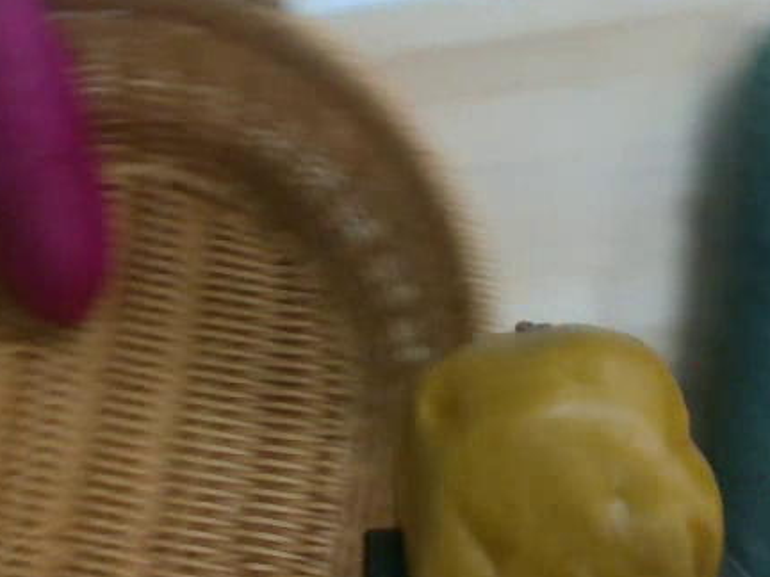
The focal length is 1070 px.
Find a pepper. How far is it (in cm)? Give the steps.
Position in the image: (562, 510)
Edges: (407, 537), (720, 537)
Apparent size = 720 − 407 = 313 px
Actual size ≈ 4.5 cm
Distance = focal length × actual size / apparent size = 1070 × 4.5 / 313 = 15.4 cm
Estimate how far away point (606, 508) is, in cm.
15.0
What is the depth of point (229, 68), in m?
0.36
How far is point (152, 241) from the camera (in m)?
0.39
